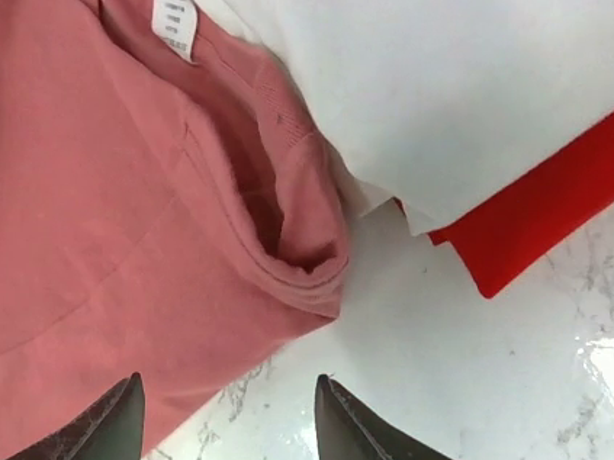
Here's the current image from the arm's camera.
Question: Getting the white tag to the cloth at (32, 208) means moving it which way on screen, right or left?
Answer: left

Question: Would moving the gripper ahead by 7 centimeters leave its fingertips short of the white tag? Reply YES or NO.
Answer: YES

